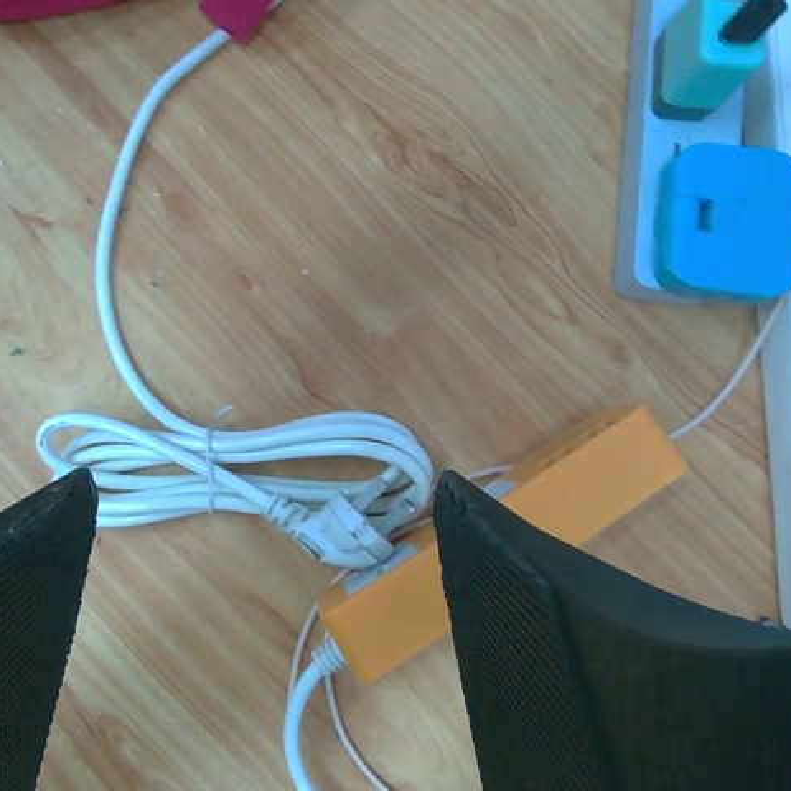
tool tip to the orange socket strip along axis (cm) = 7
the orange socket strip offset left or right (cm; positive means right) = +12
